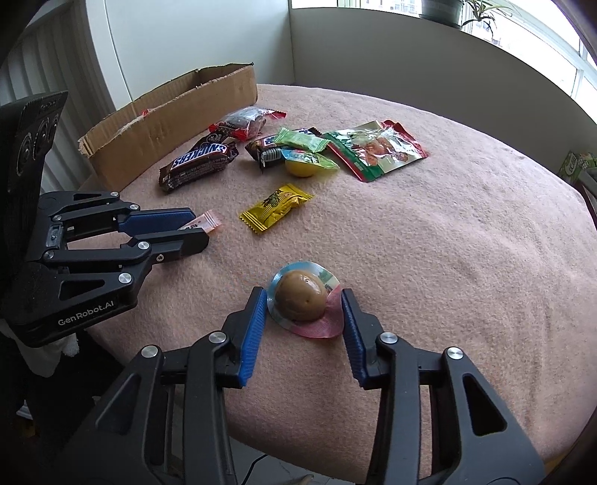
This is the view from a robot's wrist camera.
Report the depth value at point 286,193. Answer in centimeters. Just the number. 16.3
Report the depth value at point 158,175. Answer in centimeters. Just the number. 21.1
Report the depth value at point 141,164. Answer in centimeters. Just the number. 21.2
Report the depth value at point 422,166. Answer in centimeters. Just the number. 19.7
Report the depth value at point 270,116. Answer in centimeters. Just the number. 25.1
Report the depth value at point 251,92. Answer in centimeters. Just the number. 28.9
